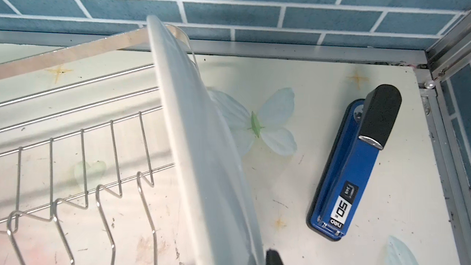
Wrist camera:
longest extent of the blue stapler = 15.3 centimetres
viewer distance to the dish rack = 25.3 centimetres
